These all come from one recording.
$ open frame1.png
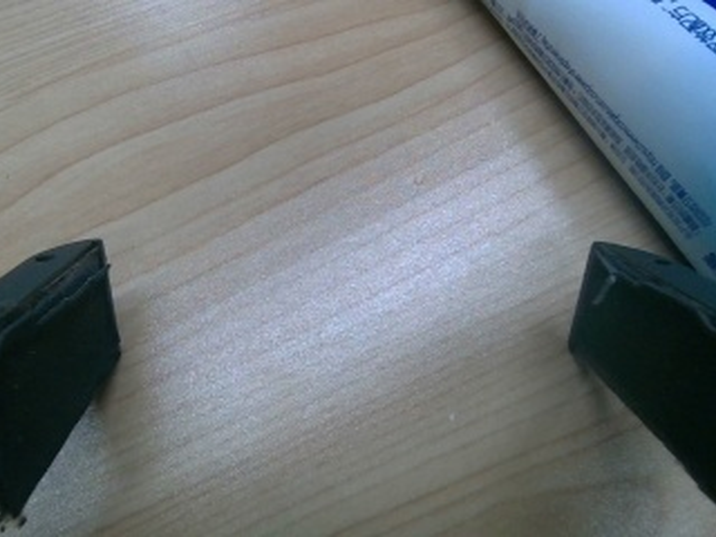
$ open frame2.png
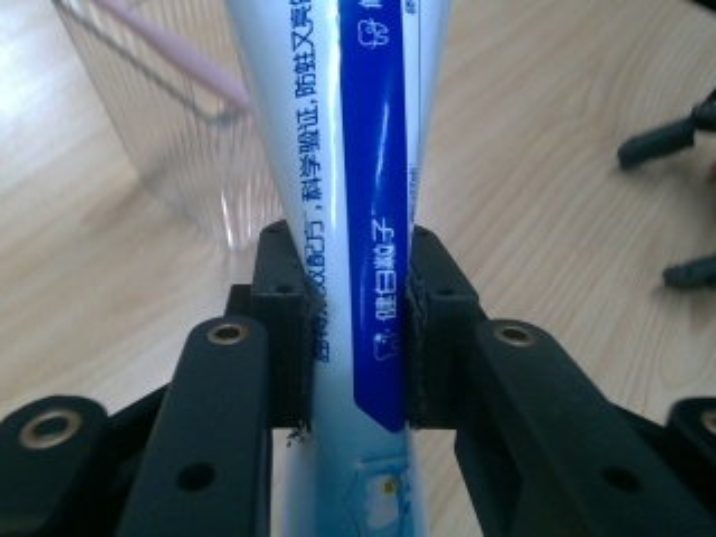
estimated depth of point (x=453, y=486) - 228 mm
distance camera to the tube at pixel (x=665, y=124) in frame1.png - 101 mm
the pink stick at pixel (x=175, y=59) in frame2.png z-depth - 209 mm
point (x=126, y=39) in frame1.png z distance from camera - 126 mm
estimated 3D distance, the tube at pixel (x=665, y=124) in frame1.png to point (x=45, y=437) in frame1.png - 123 mm
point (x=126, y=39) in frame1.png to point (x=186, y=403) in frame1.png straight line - 99 mm
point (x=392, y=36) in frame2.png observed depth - 79 mm
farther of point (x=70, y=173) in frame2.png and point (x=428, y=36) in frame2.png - Point (x=70, y=173) in frame2.png
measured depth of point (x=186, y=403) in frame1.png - 92 mm
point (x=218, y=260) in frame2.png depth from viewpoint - 258 mm
